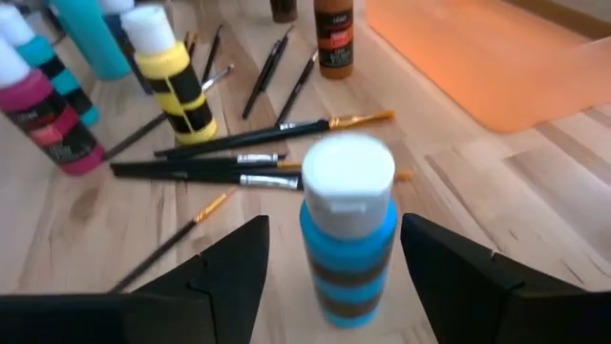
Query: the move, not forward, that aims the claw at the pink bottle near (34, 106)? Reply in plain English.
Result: Jog 19.3 centimetres to the left and 2.5 centimetres up.
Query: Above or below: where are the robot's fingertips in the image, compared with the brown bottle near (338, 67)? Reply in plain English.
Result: The robot's fingertips appear below the brown bottle near (338, 67) in the image.
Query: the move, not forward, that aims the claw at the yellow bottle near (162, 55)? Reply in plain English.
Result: Jog 10.9 centimetres to the left and 5.6 centimetres up.
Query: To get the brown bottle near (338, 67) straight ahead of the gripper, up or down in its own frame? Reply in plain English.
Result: For pointing at the brown bottle near (338, 67), the required vertical shift in the gripper's frame is up.
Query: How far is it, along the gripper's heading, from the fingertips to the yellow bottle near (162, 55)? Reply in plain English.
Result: Roughly 11.9 centimetres ahead of the tips.
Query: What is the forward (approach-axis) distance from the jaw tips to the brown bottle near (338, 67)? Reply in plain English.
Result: 21.1 centimetres or so.
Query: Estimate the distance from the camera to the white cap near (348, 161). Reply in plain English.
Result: It's roughly 8.8 centimetres from the lens.
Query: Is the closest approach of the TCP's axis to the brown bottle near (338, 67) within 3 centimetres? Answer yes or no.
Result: no
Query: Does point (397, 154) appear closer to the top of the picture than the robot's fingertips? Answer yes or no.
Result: Yes.
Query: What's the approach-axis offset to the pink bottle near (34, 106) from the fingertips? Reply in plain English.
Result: About 10.7 centimetres along the axis.
